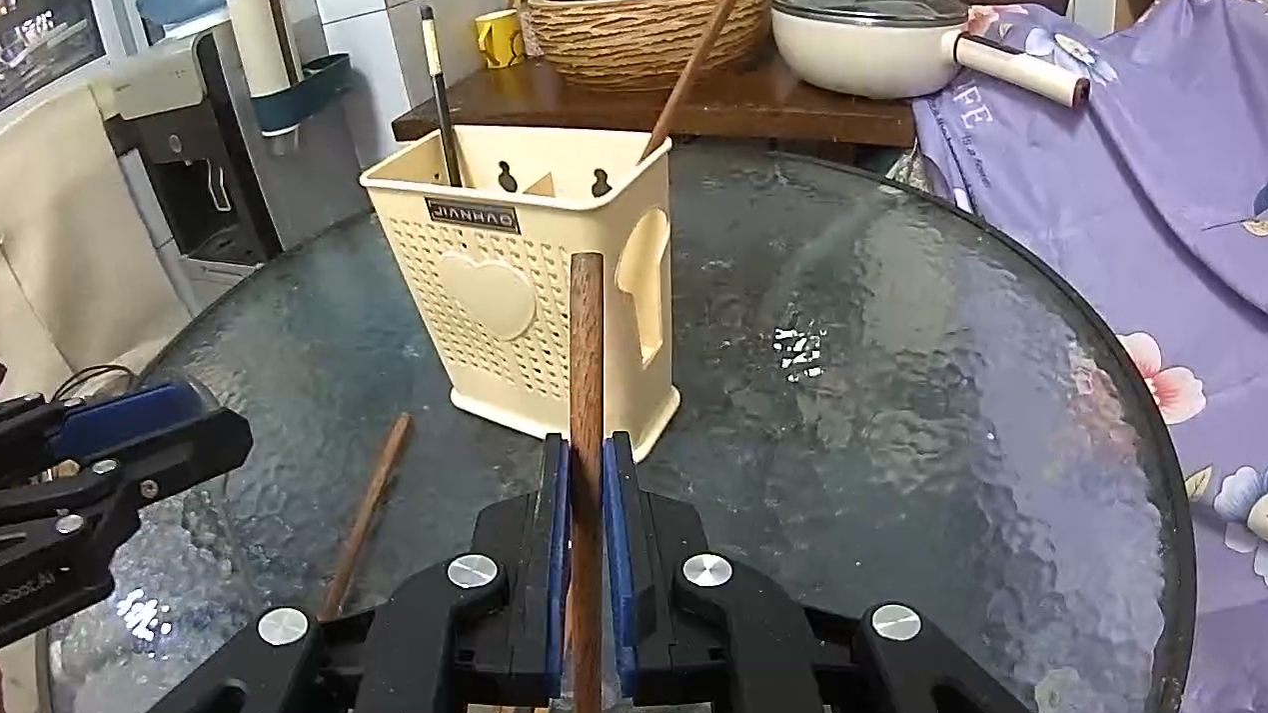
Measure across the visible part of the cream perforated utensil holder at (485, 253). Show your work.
True size: about 16.9 cm
Edge pixels: (513, 128), (525, 432)
Apparent size = sqrt((525 - 513)^2 + (432 - 128)^2) = 304 px
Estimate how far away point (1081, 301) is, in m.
0.343
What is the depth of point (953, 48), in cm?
61.4
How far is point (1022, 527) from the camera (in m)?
0.231
